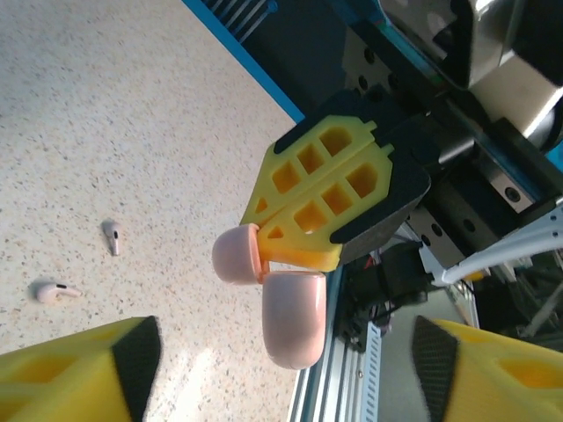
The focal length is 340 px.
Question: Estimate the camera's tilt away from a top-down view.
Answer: Roughly 52°.

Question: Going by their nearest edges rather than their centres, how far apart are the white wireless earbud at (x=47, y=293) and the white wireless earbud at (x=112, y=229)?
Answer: Roughly 4.9 cm.

